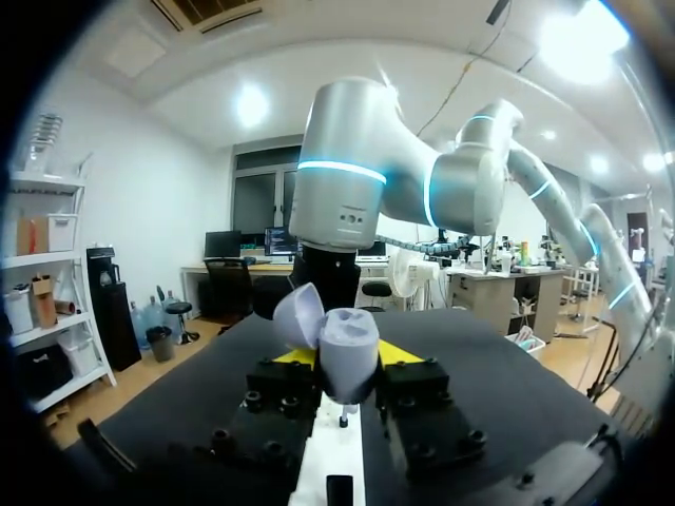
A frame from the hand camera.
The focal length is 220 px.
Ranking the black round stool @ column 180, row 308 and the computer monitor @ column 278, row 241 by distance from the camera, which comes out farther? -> computer monitor
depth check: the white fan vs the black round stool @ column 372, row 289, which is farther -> black round stool
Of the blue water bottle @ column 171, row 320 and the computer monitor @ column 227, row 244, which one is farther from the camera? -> computer monitor
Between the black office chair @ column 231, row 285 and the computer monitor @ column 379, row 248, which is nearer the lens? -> black office chair
